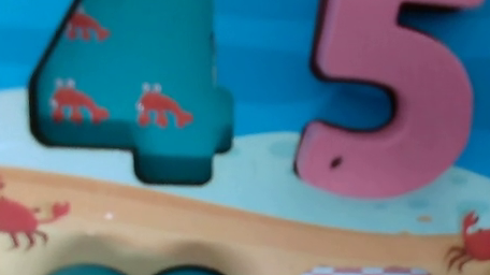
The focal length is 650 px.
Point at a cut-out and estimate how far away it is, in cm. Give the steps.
Pixel: (121, 80)
Edges: (39, 64), (213, 64)
Size in the image = 213 - 39 = 174 px
Real size: about 2.6 cm
Distance = focal length * real size / size in the image = 650 * 2.6 / 174 = 9.7 cm
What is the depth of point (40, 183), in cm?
10.3
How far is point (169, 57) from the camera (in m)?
0.10
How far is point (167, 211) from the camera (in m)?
0.11
